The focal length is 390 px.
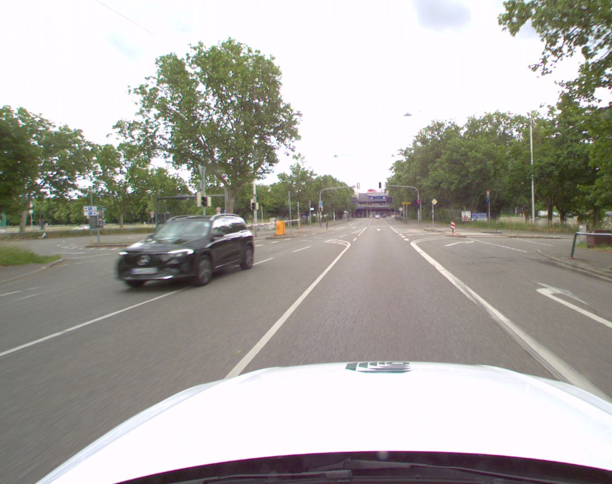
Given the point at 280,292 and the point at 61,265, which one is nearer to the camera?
the point at 280,292

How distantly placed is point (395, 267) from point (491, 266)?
279cm

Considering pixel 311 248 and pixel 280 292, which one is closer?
pixel 280 292

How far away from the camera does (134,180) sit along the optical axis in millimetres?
59431

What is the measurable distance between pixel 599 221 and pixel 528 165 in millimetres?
9011

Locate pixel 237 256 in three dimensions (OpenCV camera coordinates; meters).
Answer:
(-1.82, 0.37, 11.61)

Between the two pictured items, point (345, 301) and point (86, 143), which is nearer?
point (345, 301)

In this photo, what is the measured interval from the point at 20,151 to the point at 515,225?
40.7 metres

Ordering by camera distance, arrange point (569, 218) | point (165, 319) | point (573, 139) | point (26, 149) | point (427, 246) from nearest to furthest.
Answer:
point (165, 319)
point (427, 246)
point (26, 149)
point (573, 139)
point (569, 218)

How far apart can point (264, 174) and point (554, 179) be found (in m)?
30.0

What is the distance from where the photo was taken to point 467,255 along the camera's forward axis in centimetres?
1367

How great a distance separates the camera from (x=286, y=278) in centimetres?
1011

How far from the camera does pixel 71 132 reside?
5029cm

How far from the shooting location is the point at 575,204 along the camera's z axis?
40.9 metres

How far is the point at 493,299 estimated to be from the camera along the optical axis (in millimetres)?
6586

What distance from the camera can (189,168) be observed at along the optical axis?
3944 cm

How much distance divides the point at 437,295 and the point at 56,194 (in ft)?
189

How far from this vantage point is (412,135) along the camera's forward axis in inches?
2595

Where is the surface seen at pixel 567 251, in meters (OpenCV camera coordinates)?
(10.18, 0.41, 13.81)

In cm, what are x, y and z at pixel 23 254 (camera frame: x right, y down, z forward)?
(-1106, 42, 1799)

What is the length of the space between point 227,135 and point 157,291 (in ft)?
75.1

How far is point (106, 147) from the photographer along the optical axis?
57.8m

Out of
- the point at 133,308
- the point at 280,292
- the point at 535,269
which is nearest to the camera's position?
the point at 133,308
